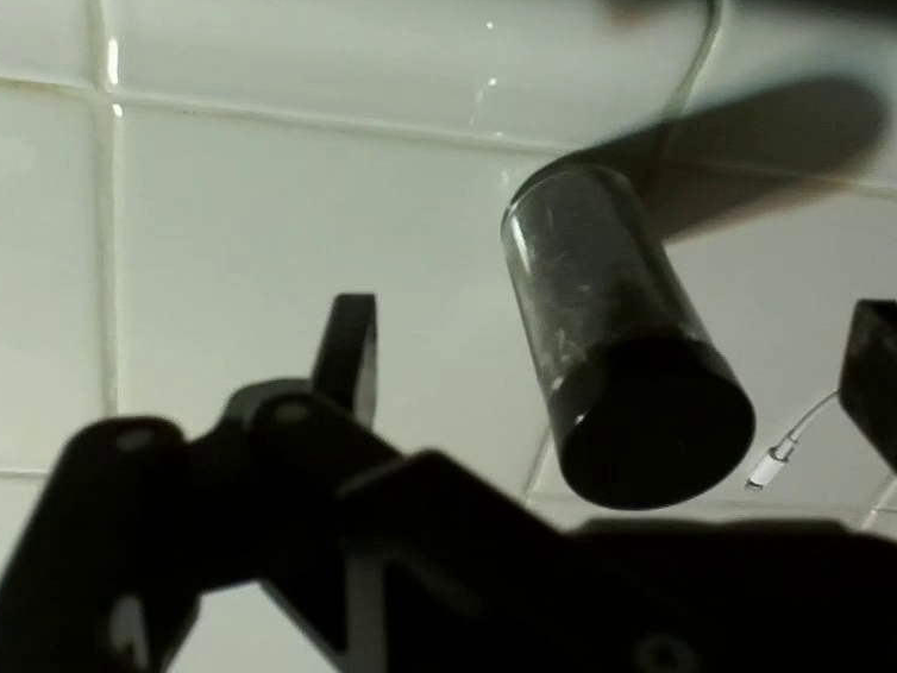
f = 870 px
For the dark lid, the width is 0.043 meters.
The depth of the dark lid is 0.193 meters.
